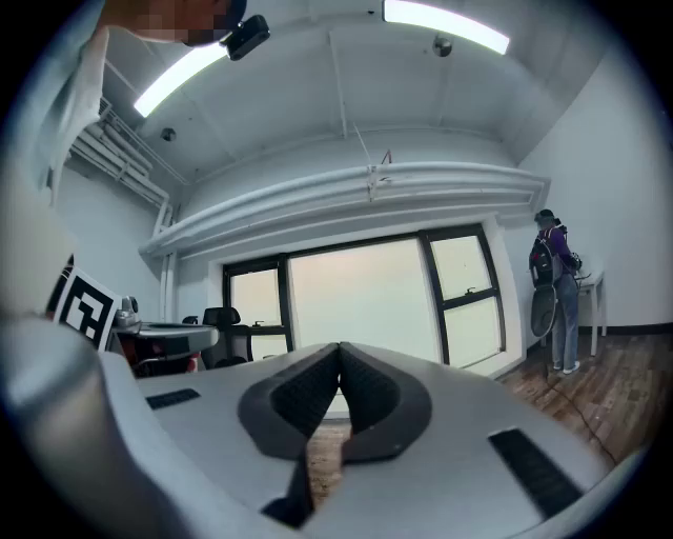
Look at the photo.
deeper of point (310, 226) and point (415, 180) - point (310, 226)
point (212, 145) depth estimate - 5.0 ft
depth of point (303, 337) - 5.6 ft
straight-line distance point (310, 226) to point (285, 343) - 4.4 ft
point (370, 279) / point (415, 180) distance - 3.7 ft
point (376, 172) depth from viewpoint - 3.4 ft
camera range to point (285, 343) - 5.5 ft
